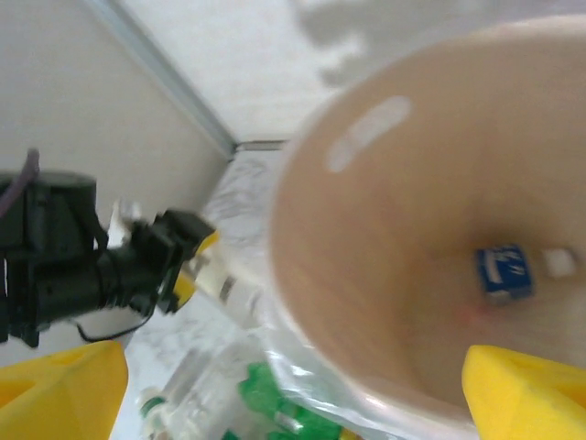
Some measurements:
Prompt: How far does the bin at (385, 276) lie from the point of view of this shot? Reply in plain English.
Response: Approximately 0.407 metres.

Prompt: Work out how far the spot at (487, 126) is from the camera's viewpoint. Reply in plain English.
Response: That's 0.313 metres.

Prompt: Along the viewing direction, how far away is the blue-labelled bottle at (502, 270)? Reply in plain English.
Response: 0.383 metres from the camera.

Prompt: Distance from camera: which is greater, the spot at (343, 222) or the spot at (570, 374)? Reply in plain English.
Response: The spot at (343, 222) is the farther one.

